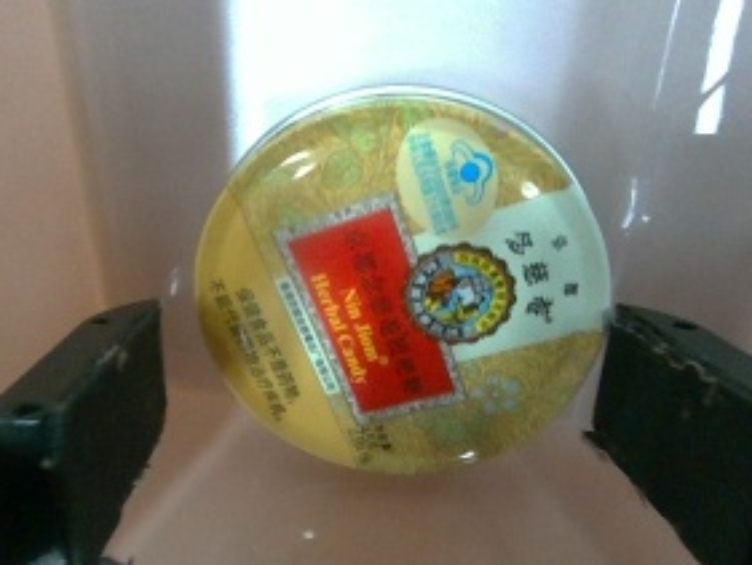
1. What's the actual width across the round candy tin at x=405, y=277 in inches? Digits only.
2.5
